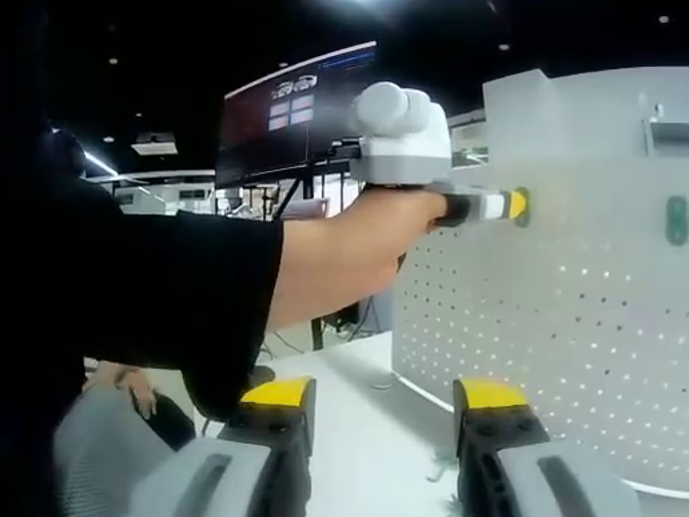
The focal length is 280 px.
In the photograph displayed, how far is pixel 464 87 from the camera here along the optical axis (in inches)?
102.79

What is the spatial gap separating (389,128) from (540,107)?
2978mm

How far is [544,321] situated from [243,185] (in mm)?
846

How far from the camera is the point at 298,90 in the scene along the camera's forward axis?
2.260ft

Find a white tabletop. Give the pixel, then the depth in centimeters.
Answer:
(377, 441), 33.9 centimeters

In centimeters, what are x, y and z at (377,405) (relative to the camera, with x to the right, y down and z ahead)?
(4.8, 24.7, 42.6)

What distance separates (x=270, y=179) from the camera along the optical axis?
0.774 m

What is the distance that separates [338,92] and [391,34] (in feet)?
6.932

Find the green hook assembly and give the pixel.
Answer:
[522, 221]

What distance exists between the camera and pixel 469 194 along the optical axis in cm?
20.0

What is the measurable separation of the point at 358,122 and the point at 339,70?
598 mm

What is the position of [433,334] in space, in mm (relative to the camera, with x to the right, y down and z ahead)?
(135, 120, 412)

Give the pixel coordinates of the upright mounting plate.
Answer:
[577,321]

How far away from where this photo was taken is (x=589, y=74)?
4.704 feet

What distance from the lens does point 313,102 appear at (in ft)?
2.197

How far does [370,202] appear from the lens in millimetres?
190

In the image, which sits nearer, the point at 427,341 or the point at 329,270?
the point at 329,270

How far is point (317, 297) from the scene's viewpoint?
0.592 ft

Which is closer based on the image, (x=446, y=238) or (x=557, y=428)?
(x=557, y=428)

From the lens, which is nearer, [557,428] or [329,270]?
[329,270]
